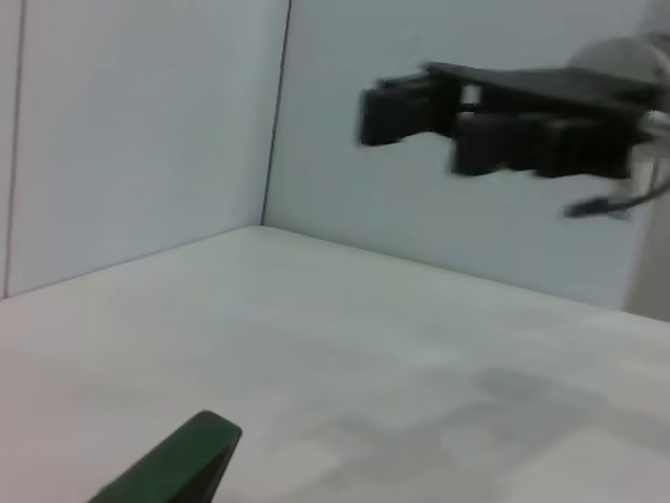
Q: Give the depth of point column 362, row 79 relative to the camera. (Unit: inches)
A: around 35.0 in
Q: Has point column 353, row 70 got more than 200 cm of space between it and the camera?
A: no
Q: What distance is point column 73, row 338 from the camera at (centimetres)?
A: around 55.4 cm
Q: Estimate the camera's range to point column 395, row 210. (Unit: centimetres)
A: around 89.1 cm
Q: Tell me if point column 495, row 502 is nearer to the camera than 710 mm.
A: yes
